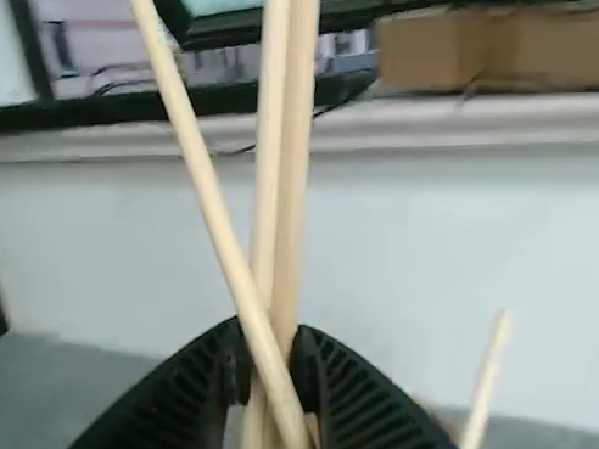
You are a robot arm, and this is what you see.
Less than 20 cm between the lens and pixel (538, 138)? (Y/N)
N

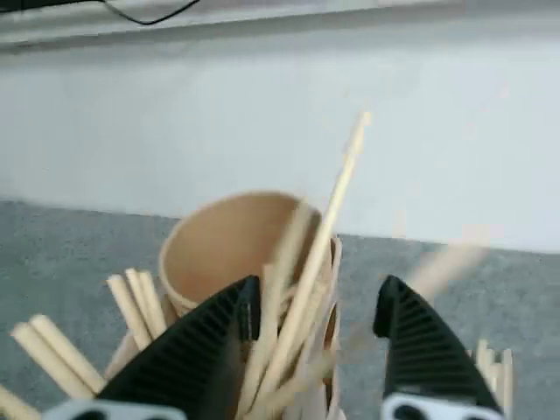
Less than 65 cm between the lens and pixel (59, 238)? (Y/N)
Y

